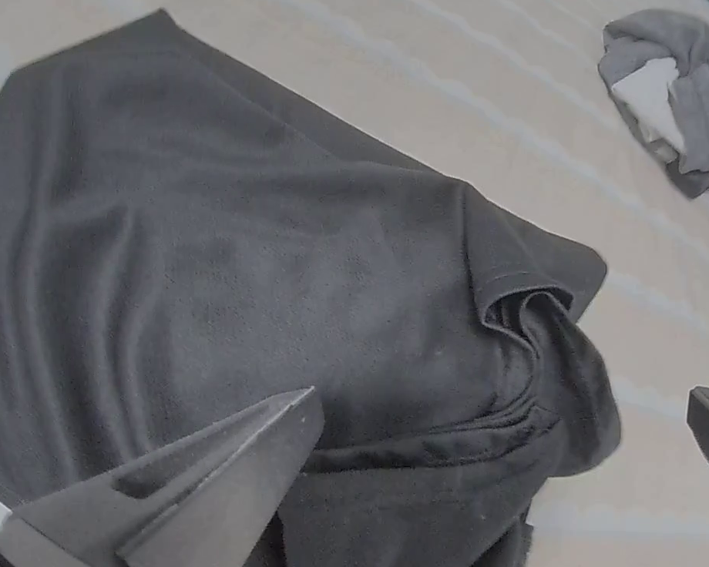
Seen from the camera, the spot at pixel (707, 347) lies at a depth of 22.8 centimeters.
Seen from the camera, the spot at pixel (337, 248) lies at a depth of 17.7 centimeters.
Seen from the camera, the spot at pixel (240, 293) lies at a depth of 16.2 centimeters.
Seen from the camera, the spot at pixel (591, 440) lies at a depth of 15.5 centimeters.
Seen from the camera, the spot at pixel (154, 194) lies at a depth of 16.6 centimeters.
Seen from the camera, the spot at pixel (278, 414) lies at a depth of 9.6 centimeters.
